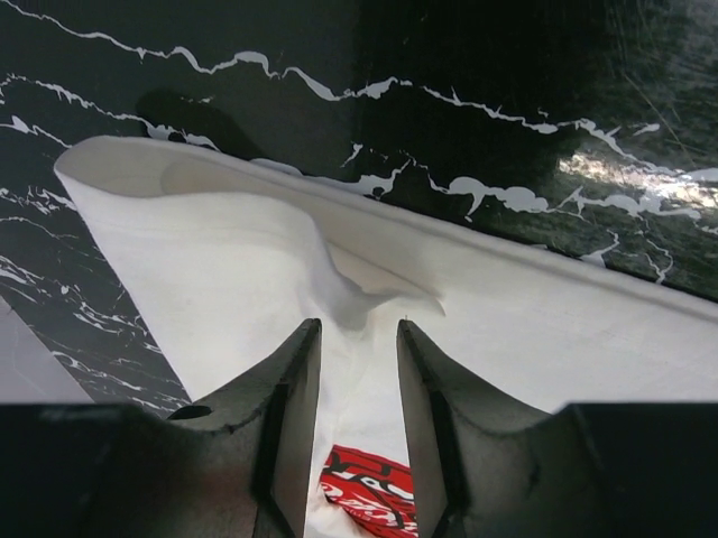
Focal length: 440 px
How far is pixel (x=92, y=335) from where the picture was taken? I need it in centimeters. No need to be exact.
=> 32 cm
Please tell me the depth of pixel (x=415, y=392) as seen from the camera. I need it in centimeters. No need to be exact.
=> 11 cm
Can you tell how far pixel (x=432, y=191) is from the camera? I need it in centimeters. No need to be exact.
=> 14 cm
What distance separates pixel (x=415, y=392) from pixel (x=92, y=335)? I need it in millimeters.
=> 305 mm
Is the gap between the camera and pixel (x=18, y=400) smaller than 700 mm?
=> yes
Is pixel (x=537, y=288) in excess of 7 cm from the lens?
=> yes
